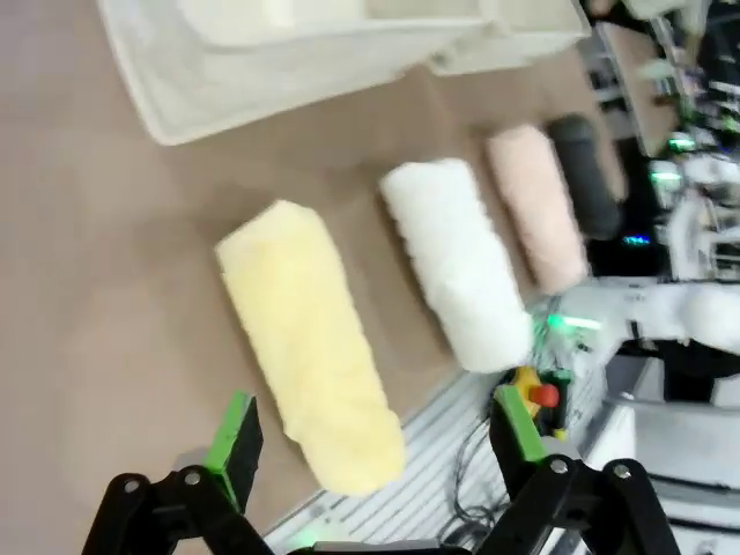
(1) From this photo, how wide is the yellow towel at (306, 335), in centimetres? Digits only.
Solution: 7.8
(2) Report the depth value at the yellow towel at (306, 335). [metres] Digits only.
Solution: 0.275
